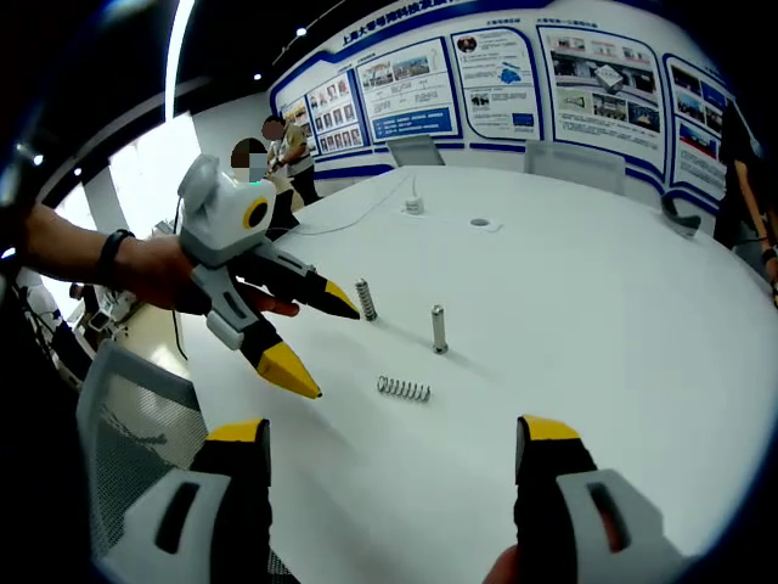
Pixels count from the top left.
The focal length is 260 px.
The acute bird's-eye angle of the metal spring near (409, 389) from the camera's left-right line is 21 degrees.
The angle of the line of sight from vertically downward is 54 degrees.
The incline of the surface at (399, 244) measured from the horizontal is 0 degrees.
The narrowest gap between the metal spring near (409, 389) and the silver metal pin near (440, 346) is 1.7 inches.
